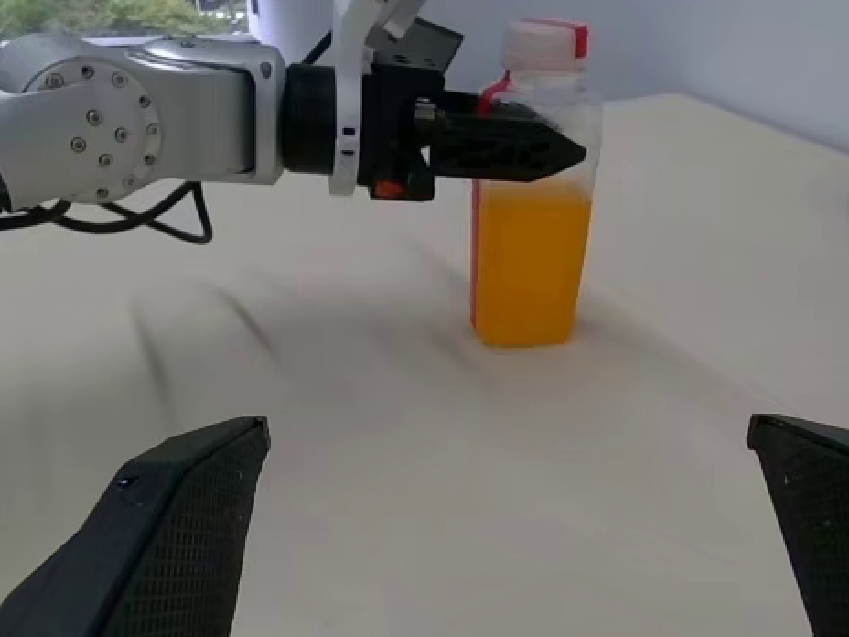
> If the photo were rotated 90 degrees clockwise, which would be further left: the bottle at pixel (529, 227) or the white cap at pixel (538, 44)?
the bottle
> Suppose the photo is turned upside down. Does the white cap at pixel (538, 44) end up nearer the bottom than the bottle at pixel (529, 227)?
yes
